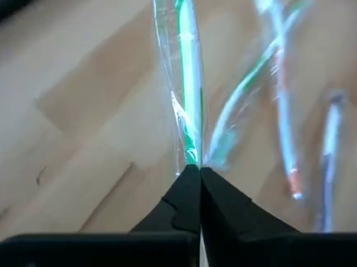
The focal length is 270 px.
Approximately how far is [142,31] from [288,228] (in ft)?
0.598

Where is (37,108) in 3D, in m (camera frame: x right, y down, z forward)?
(-0.091, -0.016, 0.169)

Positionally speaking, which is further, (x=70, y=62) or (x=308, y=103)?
(x=308, y=103)

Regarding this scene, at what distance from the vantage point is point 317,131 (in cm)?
22.9

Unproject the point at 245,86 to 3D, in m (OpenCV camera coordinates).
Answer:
(0.053, -0.037, 0.213)

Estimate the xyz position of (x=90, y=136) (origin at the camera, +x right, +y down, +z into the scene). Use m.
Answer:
(-0.057, 0.002, 0.174)

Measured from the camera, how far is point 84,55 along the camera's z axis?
187 mm

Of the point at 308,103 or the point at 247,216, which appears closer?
the point at 247,216

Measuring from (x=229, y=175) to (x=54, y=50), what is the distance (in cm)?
15.1

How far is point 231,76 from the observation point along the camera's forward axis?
217 mm

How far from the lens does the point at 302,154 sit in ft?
0.712

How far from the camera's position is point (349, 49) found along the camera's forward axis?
26.8 centimetres

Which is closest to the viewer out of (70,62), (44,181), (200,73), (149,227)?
(149,227)

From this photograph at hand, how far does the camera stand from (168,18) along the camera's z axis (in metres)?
0.215

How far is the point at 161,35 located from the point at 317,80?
5.82 inches

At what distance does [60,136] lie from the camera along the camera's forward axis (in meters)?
0.169

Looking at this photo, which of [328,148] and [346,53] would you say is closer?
[328,148]

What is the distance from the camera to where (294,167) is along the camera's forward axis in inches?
8.27

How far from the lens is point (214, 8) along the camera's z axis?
0.757ft

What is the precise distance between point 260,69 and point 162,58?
83mm

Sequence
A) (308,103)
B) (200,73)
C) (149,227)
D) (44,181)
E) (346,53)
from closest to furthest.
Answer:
(149,227), (44,181), (200,73), (308,103), (346,53)

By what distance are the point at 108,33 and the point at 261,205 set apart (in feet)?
0.556

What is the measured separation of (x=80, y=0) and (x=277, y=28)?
0.559ft
